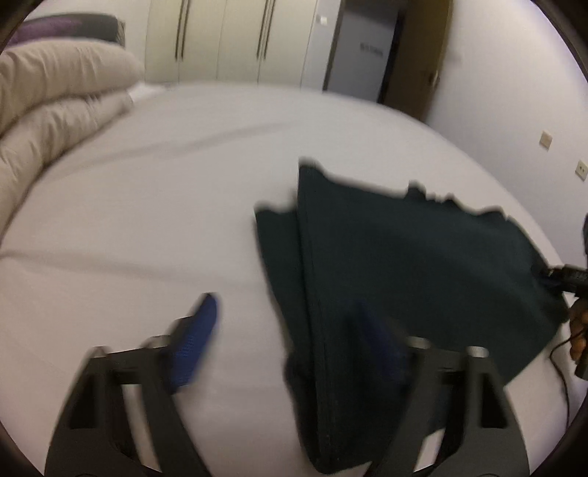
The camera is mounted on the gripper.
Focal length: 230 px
What's the camera depth reading for the white bed sheet located at x=146, y=206? Roughly is fine. Don't use digits.
Answer:
Seventeen centimetres.
Answer this for the image: the surface at x=122, y=357 closer to the camera than the surface at x=158, y=72? (Y/N)
Answer:
Y.
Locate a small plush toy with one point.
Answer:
Not in frame.
